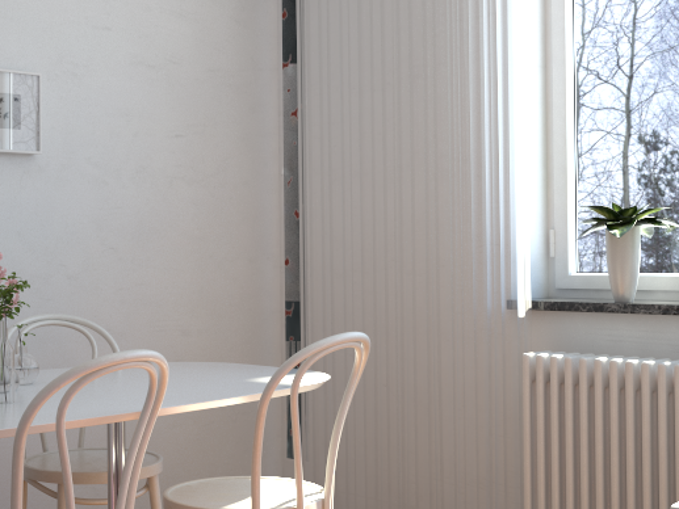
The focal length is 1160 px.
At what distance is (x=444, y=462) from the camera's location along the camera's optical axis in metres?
4.09

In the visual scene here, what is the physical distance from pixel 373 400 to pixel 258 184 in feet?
3.24

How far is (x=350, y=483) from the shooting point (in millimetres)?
4382

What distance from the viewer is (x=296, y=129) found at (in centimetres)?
466

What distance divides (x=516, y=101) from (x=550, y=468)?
3.86ft

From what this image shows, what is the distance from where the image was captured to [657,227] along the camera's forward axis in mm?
3925

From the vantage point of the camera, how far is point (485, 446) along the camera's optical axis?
398 cm

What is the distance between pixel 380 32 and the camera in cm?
428

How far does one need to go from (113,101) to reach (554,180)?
1.57 meters

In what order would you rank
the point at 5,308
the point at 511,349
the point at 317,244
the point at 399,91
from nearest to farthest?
1. the point at 5,308
2. the point at 511,349
3. the point at 399,91
4. the point at 317,244

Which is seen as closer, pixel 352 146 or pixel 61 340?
pixel 61 340

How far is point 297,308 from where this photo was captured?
4.66 m

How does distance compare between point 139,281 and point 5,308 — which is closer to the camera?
point 5,308

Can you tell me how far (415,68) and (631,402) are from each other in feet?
4.59

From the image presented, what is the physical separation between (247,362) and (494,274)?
115 cm

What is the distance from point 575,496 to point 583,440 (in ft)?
0.63

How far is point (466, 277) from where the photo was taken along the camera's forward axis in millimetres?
4020

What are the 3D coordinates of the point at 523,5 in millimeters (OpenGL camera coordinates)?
(595, 813, -3875)

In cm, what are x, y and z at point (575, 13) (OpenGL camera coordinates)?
(81, 83, -411)

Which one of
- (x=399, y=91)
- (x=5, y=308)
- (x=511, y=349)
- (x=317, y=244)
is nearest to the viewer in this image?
(x=5, y=308)

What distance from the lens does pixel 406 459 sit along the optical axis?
4196 millimetres

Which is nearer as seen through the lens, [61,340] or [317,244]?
[61,340]

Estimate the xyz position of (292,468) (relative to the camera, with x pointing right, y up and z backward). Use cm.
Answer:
(-19, -86, -469)
